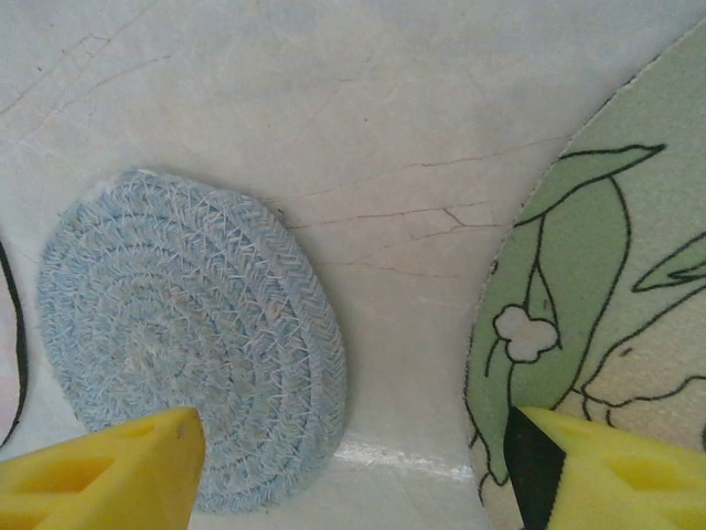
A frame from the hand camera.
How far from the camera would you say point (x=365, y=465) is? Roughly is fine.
approx. 0.11 m
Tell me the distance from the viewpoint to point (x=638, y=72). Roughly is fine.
approx. 0.07 m
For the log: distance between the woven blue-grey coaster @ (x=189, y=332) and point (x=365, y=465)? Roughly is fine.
approx. 0.06 m
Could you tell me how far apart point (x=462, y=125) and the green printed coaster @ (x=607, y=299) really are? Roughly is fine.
approx. 0.04 m
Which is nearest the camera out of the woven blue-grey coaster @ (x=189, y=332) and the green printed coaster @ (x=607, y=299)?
the green printed coaster
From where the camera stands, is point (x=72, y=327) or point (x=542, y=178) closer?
point (x=542, y=178)
